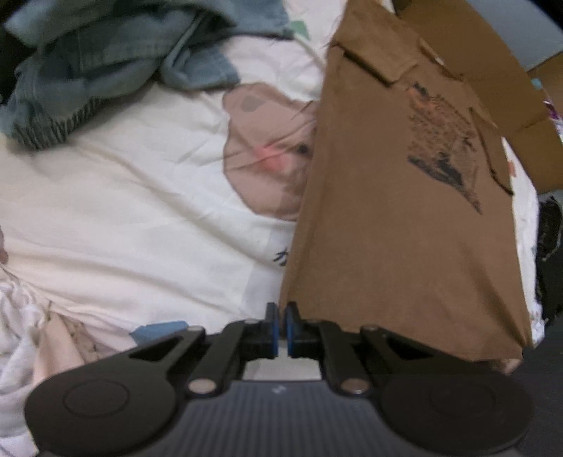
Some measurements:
Operator: The spot at (101, 128) to the bear-print bedsheet @ (141, 211), how far? Roughly is fine.
Robot: 4 in
Operator: What's the z-distance of the spot at (153, 89) from the camera? Roughly is fine.
Robot: 8 in
Operator: How far off is the spot at (390, 82) from whoever took this picture? Roughly is fine.
Robot: 12 in
Operator: Please determine how far apart the spot at (153, 89) and the spot at (390, 82) are. Roughly is fine.
Robot: 13 in
Operator: So how far away from us is the bear-print bedsheet @ (141, 211) in this picture? Roughly is fine.
Robot: 8 in
Operator: The spot at (391, 261) vs the spot at (177, 93), which is nearer the lens?
Robot: The spot at (177, 93)
